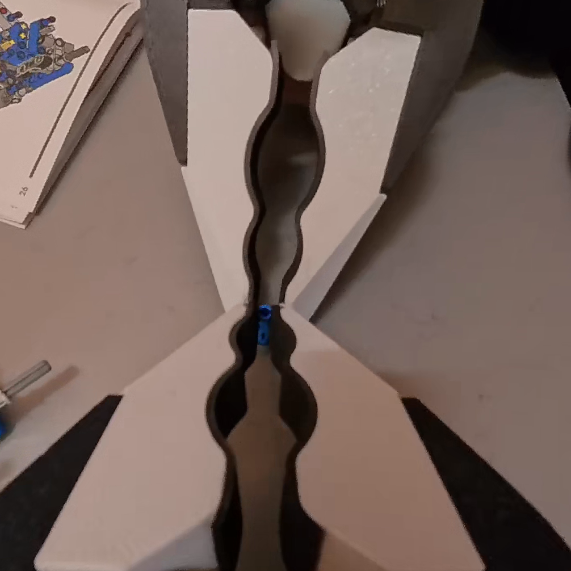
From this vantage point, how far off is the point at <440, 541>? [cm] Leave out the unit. 6.4
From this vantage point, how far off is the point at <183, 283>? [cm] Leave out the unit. 18.2
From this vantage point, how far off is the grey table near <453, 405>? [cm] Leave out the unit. 17.0
